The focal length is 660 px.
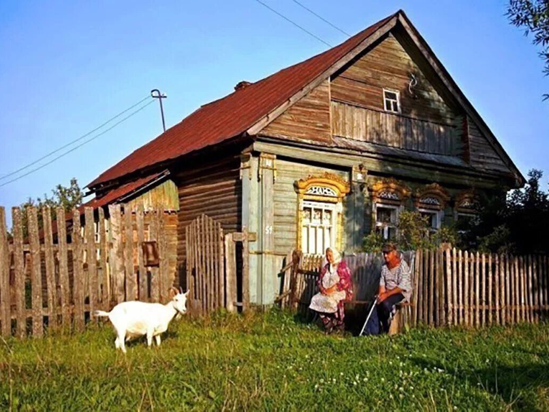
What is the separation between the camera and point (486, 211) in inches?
519

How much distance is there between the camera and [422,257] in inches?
437

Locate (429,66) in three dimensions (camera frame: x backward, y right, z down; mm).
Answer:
(-17518, 4077, -3677)

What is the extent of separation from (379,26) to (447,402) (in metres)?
12.0

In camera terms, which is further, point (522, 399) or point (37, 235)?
point (37, 235)

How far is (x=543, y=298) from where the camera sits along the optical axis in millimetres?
11946

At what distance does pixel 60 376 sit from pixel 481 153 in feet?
47.8

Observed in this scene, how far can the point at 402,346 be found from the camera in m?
9.02

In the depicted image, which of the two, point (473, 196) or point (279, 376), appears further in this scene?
point (473, 196)

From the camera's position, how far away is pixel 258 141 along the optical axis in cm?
1391

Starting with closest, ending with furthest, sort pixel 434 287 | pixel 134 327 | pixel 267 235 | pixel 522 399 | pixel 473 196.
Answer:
1. pixel 522 399
2. pixel 134 327
3. pixel 434 287
4. pixel 267 235
5. pixel 473 196

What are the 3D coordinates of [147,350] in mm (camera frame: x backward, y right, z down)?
(-8596, -1654, 1872)

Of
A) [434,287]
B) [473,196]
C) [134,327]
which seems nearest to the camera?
[134,327]

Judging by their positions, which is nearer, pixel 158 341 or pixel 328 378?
pixel 328 378

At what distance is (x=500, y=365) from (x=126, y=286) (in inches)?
252

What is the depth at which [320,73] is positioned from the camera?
14892 millimetres

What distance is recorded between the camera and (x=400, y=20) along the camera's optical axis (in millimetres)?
16588

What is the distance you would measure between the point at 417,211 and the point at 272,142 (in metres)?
4.69

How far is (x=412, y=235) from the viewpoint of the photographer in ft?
46.5

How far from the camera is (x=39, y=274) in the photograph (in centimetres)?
1014

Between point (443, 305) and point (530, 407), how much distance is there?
4.86 meters

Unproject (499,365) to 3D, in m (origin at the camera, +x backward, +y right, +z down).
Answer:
(-7.64, 2.58, 1.83)

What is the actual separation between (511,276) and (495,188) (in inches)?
136
